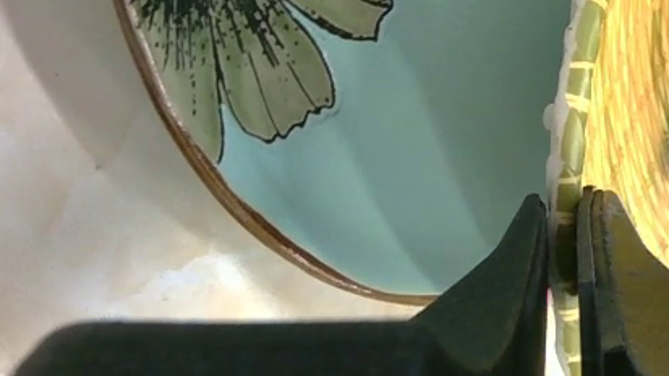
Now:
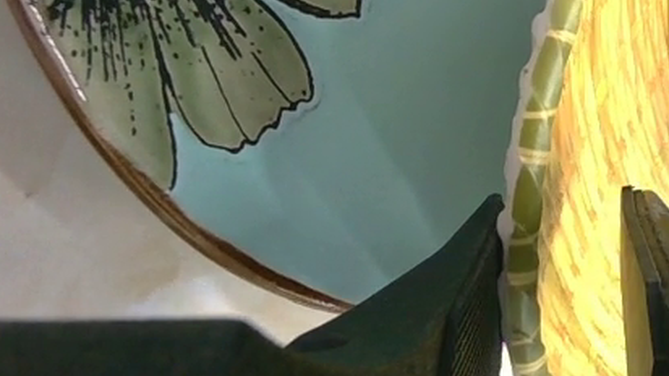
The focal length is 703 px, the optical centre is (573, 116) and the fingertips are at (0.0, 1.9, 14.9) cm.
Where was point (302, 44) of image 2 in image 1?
[327, 59]
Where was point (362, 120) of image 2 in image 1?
[369, 129]
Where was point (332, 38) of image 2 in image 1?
[353, 56]
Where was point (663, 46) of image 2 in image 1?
[648, 69]
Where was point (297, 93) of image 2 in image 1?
[321, 99]
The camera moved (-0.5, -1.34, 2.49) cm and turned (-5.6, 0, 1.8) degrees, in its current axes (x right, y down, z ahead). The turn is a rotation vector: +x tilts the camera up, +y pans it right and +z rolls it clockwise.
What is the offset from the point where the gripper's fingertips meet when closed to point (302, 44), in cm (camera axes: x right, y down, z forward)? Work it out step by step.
Match in image 1: (327, 59)
Lens distortion: small
Corrected for the turn = (327, 59) rotated by (5.6, 0, -1.8) degrees = (321, -3)
Parallax in y = -3 − 44 = -47 px
Pixels from centre = -3 − 116 = -119 px
Depth = (focal length × move down − pixels from centre × move ahead) / parallax = (703 × (-1.34) − (-119) × 2.49) / (-47) = (-942.02 − (-296.31)) / (-47) = -645.71 / (-47) = 13.7 cm
Right of the camera = (x − centre x) × depth / focal length = (302 − 573) × 13.7 / 703 = -5.3 cm
Down from the camera = (y − centre y) × depth / focal length = (44 − 116) × 13.7 / 703 = -1.4 cm
From the fingertips = (right, down, depth) − fingertips = (-5.3, -1.4, 13.7) − (0.0, 1.9, 14.9) = (-5.3, -3.3, -1.2) cm
Is that point where the fingertips would close? no
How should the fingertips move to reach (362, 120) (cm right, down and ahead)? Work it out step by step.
Match in image 1: (369, 129)
Lens distortion: small
Corrected for the turn = (369, 129) rotated by (5.6, 0, -1.8) degrees = (368, 67)
Parallax in y = 67 − 120 = -53 px
Pixels from centre = 67 − 116 = -49 px
Depth = (focal length × move down − pixels from centre × move ahead) / parallax = (703 × (-1.34) − (-49) × 2.49) / (-53) = (-942.02 − (-122.01)) / (-53) = -820.01 / (-53) = 15.5 cm
Right of the camera = (x − centre x) × depth / focal length = (362 − 573) × 15.5 / 703 = -4.7 cm
Down from the camera = (y − centre y) × depth / focal length = (120 − 116) × 15.5 / 703 = 0.1 cm
From the fingertips = (right, down, depth) − fingertips = (-4.7, 0.1, 15.5) − (0.0, 1.9, 14.9) = (-4.7, -1.8, 0.6) cm
Is that point where the fingertips would close? no
